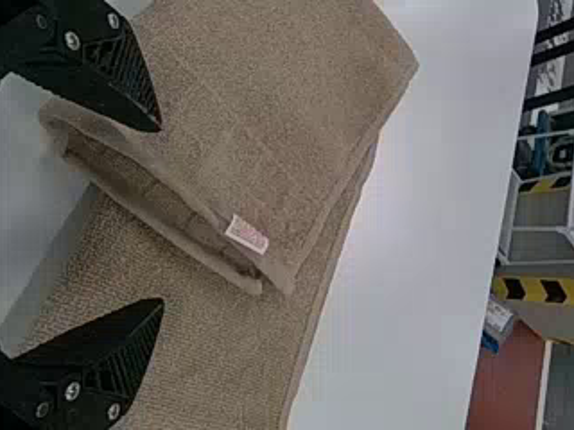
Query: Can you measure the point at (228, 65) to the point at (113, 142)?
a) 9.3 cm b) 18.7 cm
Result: a
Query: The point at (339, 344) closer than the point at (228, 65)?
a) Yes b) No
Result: b
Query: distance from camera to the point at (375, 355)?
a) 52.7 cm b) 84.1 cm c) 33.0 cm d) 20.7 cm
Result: c
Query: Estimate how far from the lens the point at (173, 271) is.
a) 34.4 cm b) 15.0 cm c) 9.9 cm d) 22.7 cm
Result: d
